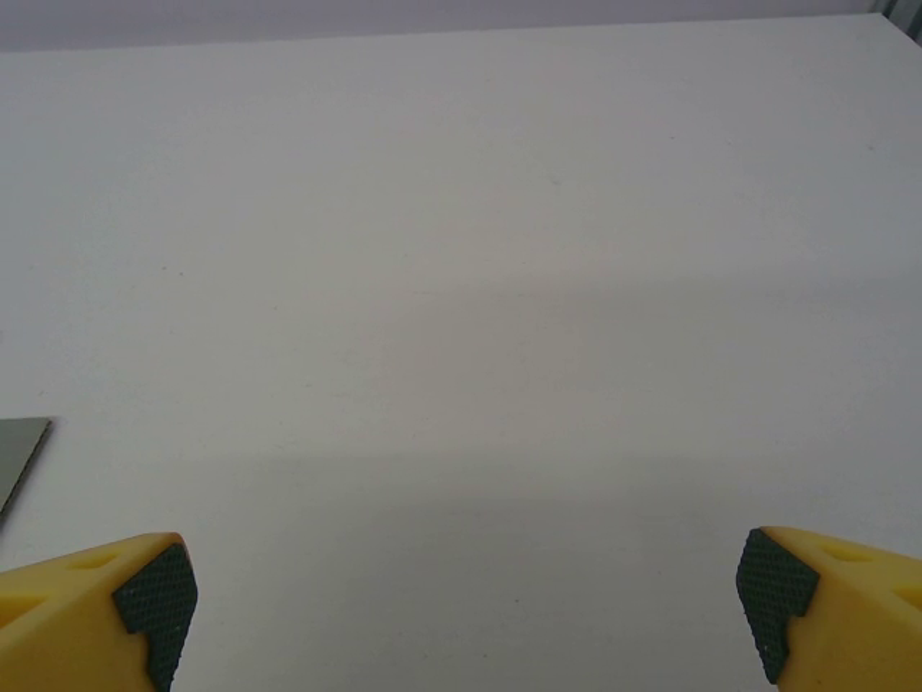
Query: From the jaws, how far left or right is the grey sheet at [19, 449]?
Result: Left by 0.144m.
Query: How far does the hand need to go straight ahead to be even with the grey sheet at [19, 449]?
Result: About 0.077m.
